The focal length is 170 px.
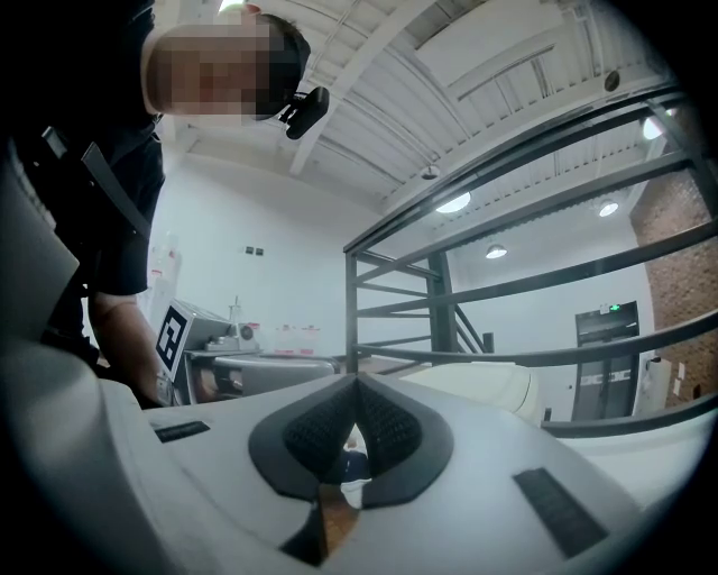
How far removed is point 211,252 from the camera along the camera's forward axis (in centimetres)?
183.3

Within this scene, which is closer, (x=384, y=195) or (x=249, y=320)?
(x=249, y=320)

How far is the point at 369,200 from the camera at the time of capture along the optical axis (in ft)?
12.018

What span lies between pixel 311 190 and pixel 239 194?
4.170ft

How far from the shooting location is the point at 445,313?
1585mm

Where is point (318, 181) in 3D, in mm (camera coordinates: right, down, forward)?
(-792, -2050, 2985)

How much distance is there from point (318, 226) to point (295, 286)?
1.149 meters

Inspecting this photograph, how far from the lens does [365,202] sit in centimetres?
357.6

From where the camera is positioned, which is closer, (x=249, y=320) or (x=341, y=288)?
(x=249, y=320)

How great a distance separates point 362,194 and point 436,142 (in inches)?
73.68

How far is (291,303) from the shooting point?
2282mm

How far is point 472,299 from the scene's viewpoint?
47.7 centimetres

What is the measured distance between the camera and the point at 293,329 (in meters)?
2.156

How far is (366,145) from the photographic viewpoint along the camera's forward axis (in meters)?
2.481

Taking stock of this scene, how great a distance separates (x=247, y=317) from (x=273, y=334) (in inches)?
15.81

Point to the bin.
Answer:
(485, 389)

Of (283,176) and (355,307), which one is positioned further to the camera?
(283,176)

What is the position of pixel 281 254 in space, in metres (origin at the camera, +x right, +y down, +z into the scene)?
(-1.146, -0.462, 2.365)
